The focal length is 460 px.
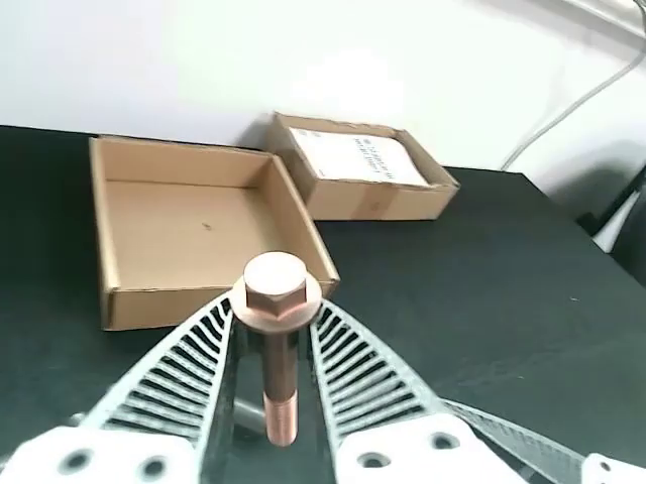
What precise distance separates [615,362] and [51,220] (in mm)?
611

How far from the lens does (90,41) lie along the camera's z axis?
1.182ft

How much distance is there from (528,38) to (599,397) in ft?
1.37

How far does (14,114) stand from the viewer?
377 millimetres

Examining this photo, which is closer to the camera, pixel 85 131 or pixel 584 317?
pixel 85 131

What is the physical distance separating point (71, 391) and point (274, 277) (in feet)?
0.65

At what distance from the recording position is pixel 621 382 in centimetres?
52.3

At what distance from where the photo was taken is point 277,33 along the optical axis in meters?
0.42

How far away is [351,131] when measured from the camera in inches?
21.63

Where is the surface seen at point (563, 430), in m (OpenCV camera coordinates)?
(0.228, 0.180, 0.420)

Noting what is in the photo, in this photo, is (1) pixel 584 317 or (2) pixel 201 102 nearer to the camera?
(2) pixel 201 102

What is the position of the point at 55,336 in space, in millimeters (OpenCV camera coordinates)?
(-152, 61, 272)

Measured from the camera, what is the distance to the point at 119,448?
7.1 centimetres

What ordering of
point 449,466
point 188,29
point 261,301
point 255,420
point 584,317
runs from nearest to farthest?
point 449,466
point 261,301
point 255,420
point 188,29
point 584,317

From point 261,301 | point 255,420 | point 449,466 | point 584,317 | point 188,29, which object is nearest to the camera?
point 449,466

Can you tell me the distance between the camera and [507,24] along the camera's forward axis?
20.89 inches

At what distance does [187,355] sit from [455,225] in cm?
58.2

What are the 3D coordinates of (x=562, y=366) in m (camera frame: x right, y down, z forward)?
(0.267, 0.144, 0.495)

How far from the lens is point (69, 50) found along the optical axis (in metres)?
0.36

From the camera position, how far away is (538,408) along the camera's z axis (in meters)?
0.42

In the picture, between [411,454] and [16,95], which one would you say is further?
[16,95]

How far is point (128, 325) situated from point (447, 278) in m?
0.36

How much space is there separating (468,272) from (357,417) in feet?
1.64
